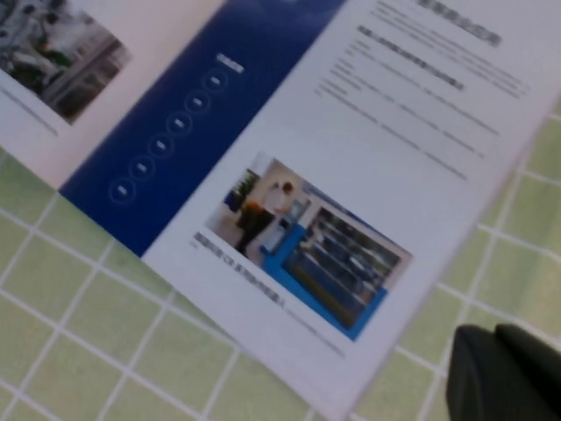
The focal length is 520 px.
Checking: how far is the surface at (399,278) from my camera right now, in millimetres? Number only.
289
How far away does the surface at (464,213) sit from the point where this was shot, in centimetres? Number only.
29.7
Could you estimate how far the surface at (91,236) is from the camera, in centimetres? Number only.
31.8
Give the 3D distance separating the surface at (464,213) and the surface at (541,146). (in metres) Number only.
0.061
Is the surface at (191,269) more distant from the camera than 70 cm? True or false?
False
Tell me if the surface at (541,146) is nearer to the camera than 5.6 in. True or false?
False
